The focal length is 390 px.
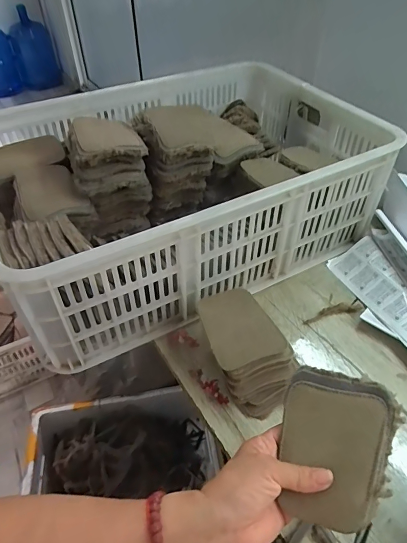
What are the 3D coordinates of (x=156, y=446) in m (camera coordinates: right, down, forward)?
(-0.104, 0.389, 0.864)

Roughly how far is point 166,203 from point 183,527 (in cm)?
47.0

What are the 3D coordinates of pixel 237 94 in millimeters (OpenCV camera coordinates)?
(76, -396, 888)

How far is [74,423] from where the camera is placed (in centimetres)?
96.9

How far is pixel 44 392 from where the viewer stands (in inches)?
45.51

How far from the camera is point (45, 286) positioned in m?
0.411

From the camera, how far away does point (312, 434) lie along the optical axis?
1.178ft

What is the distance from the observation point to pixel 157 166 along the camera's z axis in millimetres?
600

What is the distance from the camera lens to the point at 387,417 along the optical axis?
1.126ft

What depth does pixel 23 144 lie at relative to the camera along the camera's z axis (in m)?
0.678

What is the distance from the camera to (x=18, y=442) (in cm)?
106.9

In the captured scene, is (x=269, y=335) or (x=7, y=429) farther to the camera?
(x=7, y=429)

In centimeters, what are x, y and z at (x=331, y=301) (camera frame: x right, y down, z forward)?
(20.7, 4.8, 63.3)

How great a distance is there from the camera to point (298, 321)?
603mm

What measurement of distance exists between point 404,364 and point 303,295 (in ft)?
0.576

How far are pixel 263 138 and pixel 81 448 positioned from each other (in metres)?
0.748

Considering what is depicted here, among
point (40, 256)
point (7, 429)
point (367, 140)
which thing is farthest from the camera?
point (7, 429)

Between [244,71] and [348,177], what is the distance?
44.1cm

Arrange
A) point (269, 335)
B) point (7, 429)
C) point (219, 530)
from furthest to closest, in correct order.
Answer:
point (7, 429) → point (269, 335) → point (219, 530)

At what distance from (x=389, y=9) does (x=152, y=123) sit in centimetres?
68.0

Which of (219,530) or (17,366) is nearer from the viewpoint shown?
(219,530)

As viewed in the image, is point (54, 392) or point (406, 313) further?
point (54, 392)

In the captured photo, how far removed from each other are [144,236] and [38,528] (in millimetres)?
281
